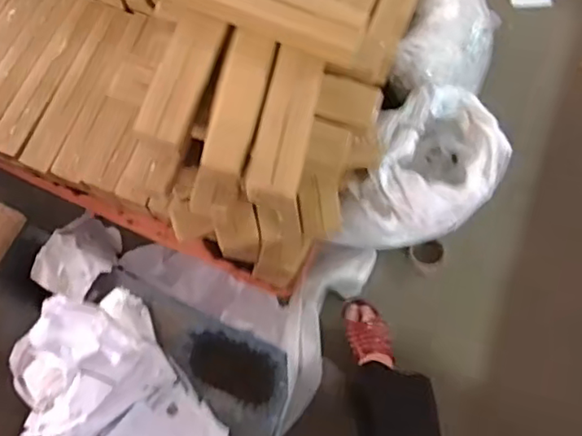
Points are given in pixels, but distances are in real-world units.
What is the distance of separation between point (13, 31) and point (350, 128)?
2.825ft

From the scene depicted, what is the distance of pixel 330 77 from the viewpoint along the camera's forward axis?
40.73 inches

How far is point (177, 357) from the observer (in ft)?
4.177

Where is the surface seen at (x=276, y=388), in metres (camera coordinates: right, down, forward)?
(-0.033, 0.342, 1.274)

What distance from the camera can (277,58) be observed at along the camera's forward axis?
3.223 ft

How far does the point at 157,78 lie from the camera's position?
951 millimetres

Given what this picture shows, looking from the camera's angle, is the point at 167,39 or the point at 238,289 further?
the point at 238,289

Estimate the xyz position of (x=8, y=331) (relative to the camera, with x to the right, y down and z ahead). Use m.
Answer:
(-0.604, 0.237, 1.292)

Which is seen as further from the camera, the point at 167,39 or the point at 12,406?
the point at 12,406

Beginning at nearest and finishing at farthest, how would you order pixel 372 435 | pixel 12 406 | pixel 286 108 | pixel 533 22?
pixel 286 108
pixel 372 435
pixel 12 406
pixel 533 22

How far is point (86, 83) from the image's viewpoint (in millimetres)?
1309

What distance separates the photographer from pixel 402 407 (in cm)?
101.6

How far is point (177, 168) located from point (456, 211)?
52.3 centimetres

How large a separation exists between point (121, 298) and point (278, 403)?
1.248 feet

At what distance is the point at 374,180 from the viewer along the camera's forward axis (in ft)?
3.741

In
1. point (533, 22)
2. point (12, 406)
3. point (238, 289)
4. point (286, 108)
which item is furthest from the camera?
point (533, 22)

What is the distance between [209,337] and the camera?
4.188 ft

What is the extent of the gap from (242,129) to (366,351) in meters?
0.619

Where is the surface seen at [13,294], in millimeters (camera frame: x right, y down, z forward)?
(-604, 161, 1306)

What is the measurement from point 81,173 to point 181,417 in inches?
20.87

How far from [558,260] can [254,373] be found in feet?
2.725

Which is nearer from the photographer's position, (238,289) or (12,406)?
(12,406)

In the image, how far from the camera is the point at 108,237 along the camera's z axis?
1434 millimetres
